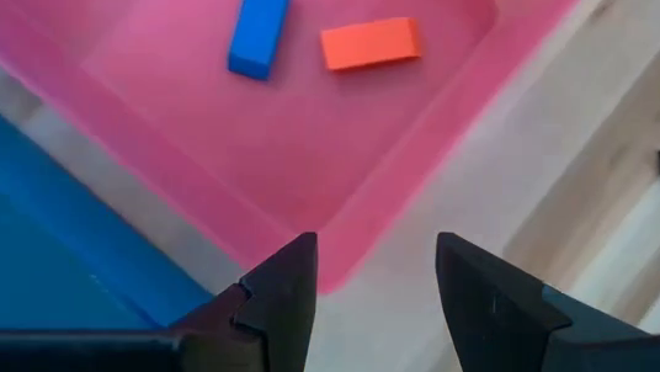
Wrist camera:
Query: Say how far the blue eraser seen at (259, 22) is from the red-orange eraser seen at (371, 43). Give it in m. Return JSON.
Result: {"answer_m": 0.054}
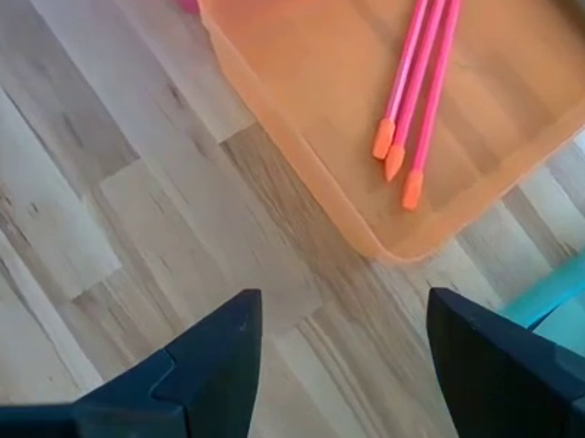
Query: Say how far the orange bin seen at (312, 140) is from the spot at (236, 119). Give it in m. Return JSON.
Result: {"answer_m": 0.051}
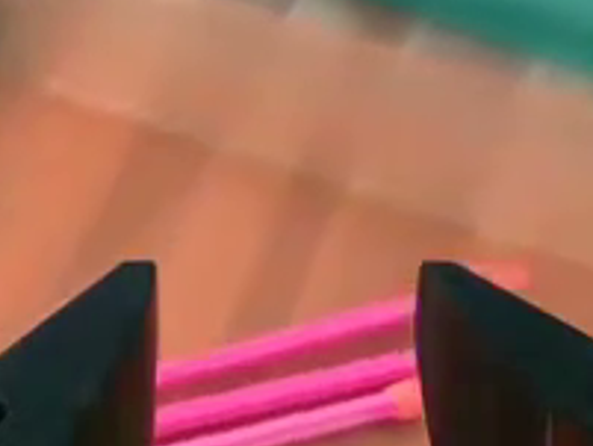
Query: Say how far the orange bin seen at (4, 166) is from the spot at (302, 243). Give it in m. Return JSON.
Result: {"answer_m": 0.104}
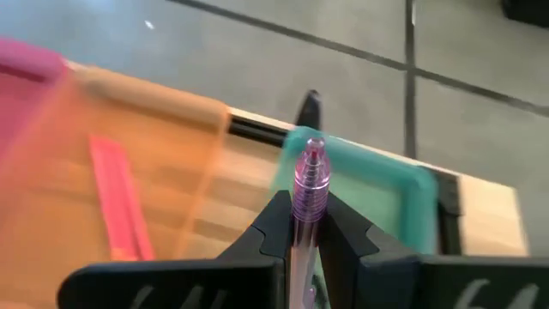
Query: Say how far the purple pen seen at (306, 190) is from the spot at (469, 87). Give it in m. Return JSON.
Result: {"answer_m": 2.212}
